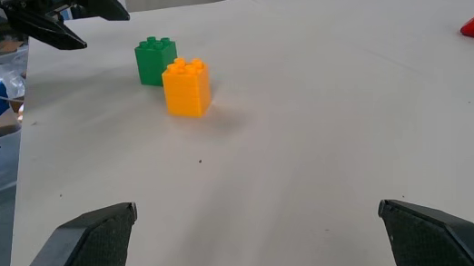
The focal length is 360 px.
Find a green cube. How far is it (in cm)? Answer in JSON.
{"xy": [155, 54], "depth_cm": 35.9}
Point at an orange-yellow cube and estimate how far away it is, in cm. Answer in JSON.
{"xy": [186, 80], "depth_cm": 30.3}
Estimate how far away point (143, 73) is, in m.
0.373
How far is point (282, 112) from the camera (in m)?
0.325
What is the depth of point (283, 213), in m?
0.216
